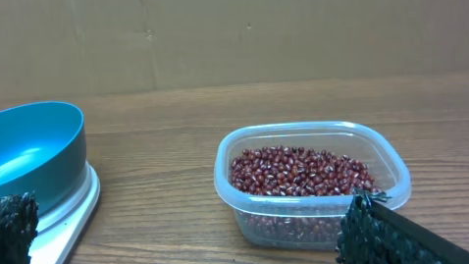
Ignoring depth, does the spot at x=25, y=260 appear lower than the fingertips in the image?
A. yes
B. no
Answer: A
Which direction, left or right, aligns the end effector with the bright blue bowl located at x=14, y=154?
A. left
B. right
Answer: A
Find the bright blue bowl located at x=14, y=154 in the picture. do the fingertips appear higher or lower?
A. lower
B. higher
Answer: A
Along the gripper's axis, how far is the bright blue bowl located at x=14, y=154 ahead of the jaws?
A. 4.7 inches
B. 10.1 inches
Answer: B
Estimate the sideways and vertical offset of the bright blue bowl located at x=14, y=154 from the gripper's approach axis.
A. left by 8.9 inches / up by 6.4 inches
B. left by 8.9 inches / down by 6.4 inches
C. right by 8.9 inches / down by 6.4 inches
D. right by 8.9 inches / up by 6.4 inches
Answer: B
